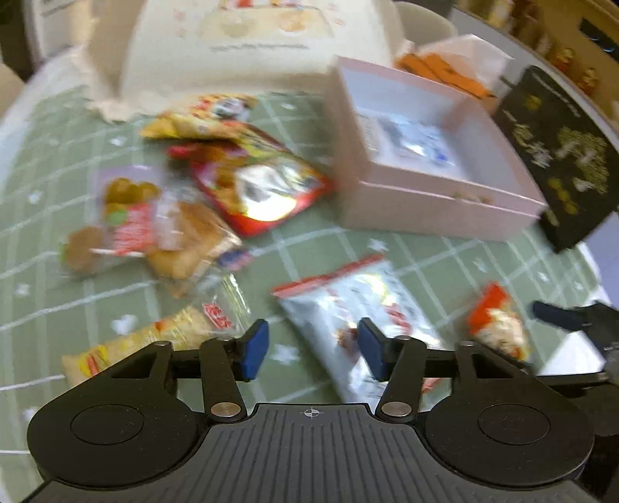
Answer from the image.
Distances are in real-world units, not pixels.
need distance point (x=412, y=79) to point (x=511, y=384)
34.7 cm
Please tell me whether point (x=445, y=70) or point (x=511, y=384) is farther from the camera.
point (x=445, y=70)
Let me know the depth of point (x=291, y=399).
15.4 cm
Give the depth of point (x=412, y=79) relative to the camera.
29.0 cm
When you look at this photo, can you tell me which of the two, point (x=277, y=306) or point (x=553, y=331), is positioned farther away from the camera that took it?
point (x=553, y=331)
